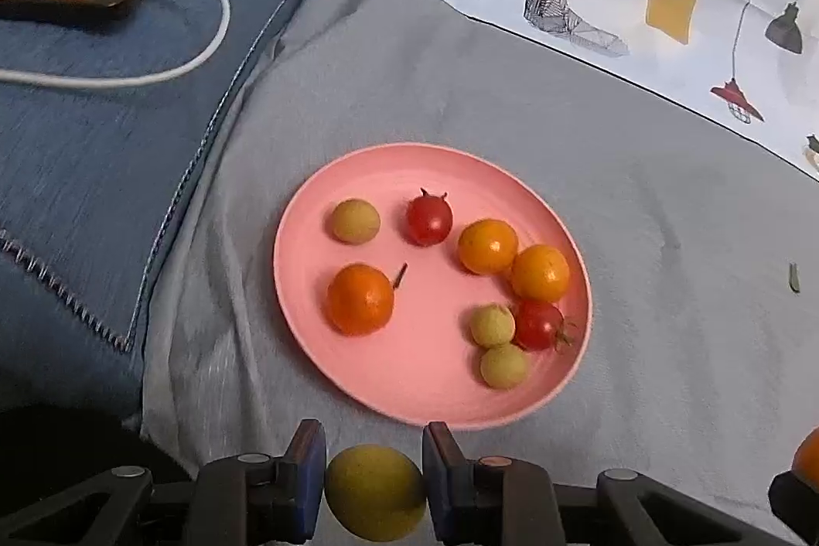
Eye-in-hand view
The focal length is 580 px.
- Planning a pinch grasp: is the pink plate narrower than the 90 mm finger gap?
= no
- The pink plate — depth? [mm] Just the number.
= 326
- How far is the yellow-green fruit located at x=373, y=488 to the pink plate located at x=415, y=370? [mm] Just the number.
= 196
- I want to know how far the yellow-green fruit located at x=373, y=488 is from the camera. [mm] Just the number.
= 131
